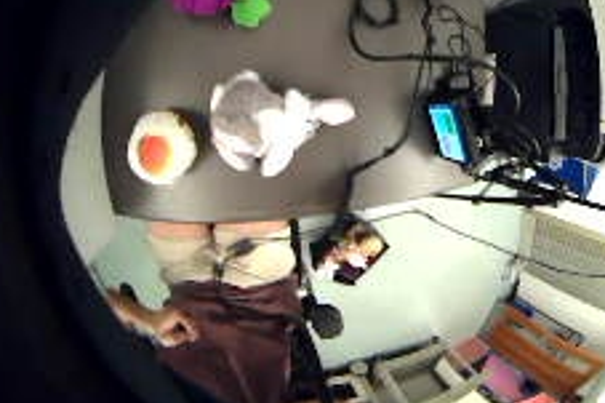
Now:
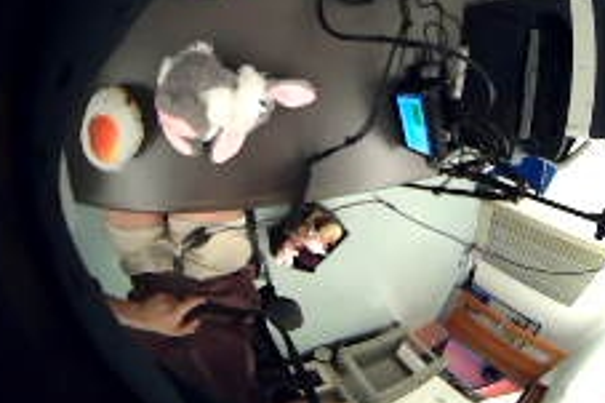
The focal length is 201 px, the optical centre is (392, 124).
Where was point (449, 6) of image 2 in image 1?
[469, 17]
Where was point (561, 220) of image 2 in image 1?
[601, 221]
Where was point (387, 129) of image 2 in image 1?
[422, 139]
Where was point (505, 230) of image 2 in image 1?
[546, 237]
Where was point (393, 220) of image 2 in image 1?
[433, 231]
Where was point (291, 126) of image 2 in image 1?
[335, 141]
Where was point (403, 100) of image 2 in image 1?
[435, 110]
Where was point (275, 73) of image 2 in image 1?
[318, 94]
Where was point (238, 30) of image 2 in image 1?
[280, 59]
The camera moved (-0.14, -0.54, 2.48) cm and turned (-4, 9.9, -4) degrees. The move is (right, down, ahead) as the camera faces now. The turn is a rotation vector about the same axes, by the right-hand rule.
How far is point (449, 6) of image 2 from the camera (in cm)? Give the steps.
Match in image 1: (469, 17)
Lens distortion: too large to triangulate
Depth ≈ 43.0 cm
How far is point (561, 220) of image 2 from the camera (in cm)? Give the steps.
Match in image 1: (601, 221)
Lens distortion: too large to triangulate
Depth ≈ 167.9 cm
